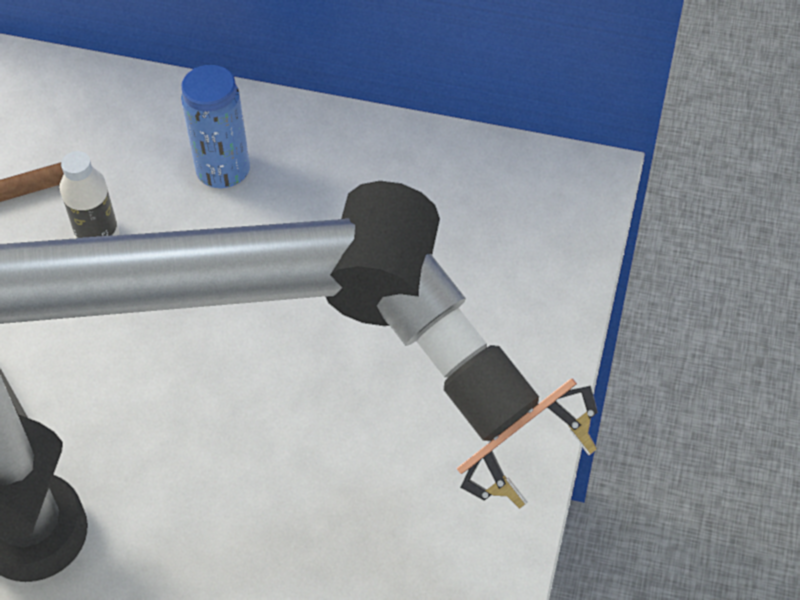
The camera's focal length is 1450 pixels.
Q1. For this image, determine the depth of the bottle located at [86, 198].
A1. 1.54 meters.

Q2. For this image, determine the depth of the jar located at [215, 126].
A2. 1.57 meters.

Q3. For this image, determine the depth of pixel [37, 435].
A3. 1.31 meters.

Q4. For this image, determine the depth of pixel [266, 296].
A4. 1.13 meters.

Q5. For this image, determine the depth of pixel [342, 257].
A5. 1.12 meters.

